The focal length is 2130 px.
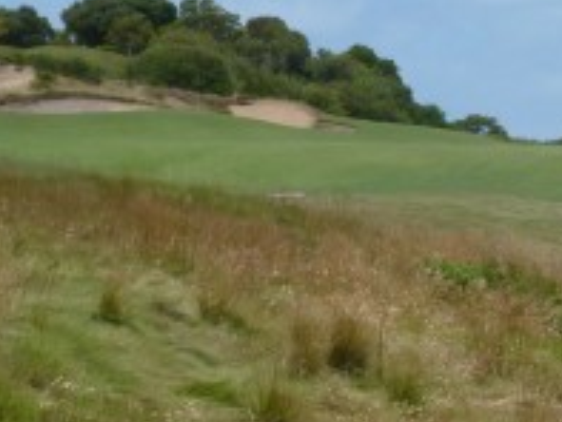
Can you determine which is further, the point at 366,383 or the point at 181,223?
the point at 181,223

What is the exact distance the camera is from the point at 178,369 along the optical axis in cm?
1967

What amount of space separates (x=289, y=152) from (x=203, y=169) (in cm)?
744

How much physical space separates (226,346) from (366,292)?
359 centimetres

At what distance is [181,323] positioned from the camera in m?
21.1

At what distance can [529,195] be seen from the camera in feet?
225

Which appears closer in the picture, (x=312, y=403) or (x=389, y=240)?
(x=312, y=403)

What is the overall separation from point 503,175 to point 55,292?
5528cm

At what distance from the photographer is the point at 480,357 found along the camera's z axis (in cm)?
2215

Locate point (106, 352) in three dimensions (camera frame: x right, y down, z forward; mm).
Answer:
(-1554, 1267, 19477)

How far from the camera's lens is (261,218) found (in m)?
28.6

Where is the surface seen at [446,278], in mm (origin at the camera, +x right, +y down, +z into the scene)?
(2049, 834, 26432)

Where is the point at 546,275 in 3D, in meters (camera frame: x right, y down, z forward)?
(3.61, 0.88, 28.94)

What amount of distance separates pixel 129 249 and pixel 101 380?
4.79 metres

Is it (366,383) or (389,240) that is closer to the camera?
(366,383)

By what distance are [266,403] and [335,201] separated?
79.7 feet

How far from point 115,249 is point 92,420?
675 cm

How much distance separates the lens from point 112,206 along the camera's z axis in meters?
25.4

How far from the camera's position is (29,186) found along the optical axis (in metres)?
25.8

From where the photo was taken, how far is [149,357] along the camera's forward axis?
1982 cm

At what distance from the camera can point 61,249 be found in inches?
896
